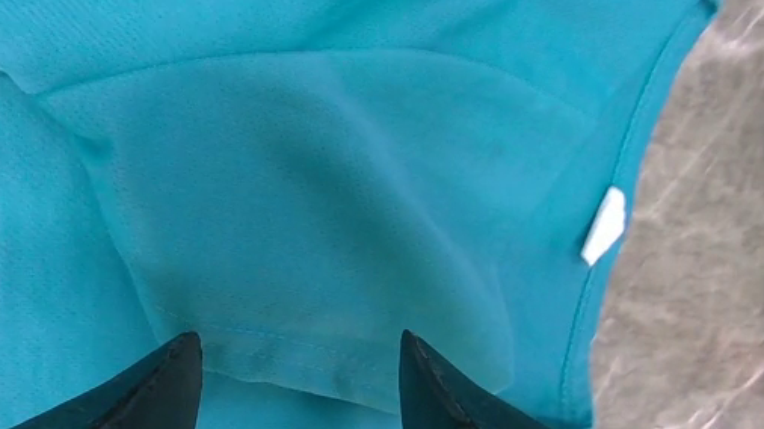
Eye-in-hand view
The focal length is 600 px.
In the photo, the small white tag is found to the right of the gripper.
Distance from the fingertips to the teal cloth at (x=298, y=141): 0.053 m.
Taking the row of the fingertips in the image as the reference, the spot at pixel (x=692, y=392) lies below it.
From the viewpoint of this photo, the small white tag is 0.221 m away.
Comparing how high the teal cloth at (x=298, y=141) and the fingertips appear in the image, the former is higher.
